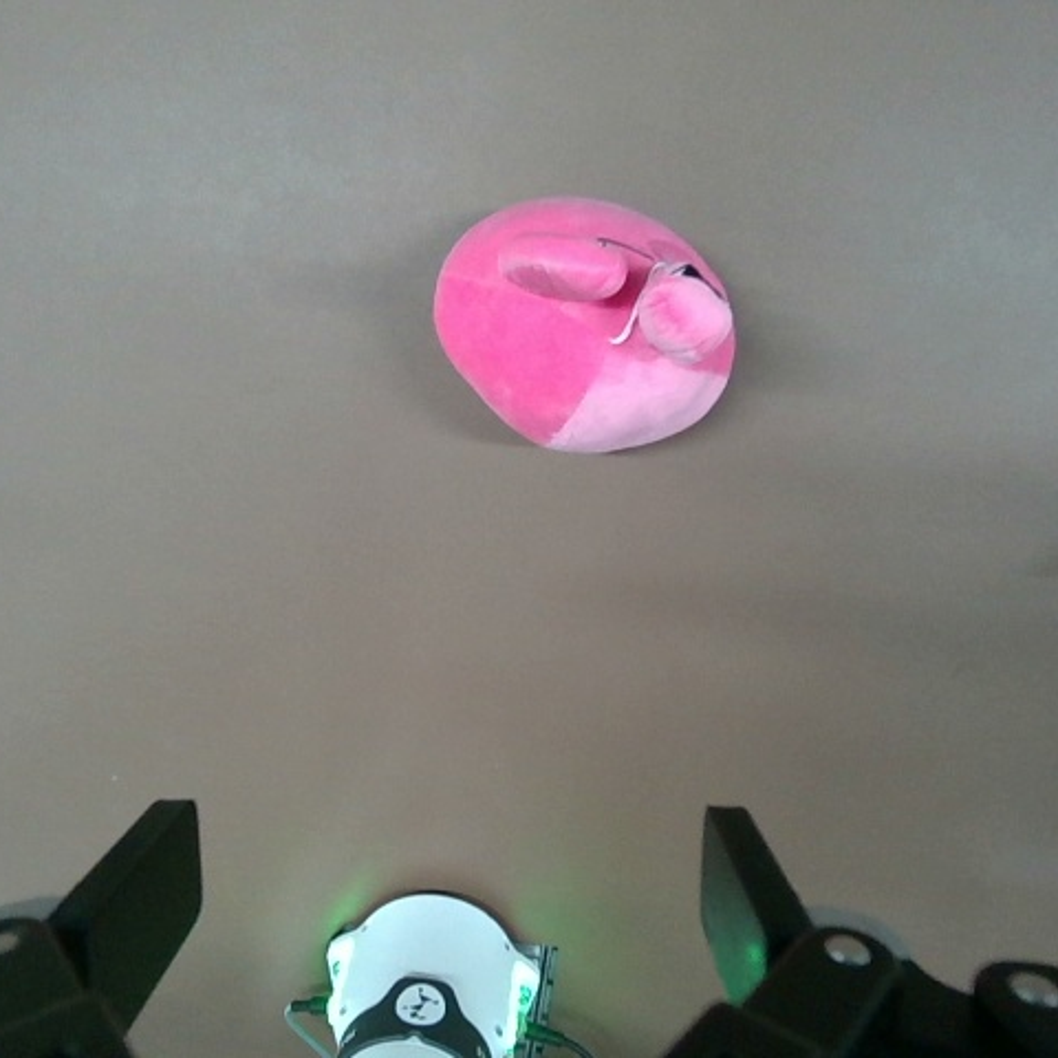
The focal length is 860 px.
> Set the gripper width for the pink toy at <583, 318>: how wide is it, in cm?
~17.0 cm
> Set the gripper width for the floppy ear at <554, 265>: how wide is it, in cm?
~2.9 cm
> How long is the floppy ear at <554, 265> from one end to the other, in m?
~0.063 m
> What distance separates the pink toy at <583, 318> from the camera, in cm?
~44.2 cm
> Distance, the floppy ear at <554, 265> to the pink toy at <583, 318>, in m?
~0.042 m
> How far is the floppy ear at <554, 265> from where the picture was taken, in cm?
~40.8 cm
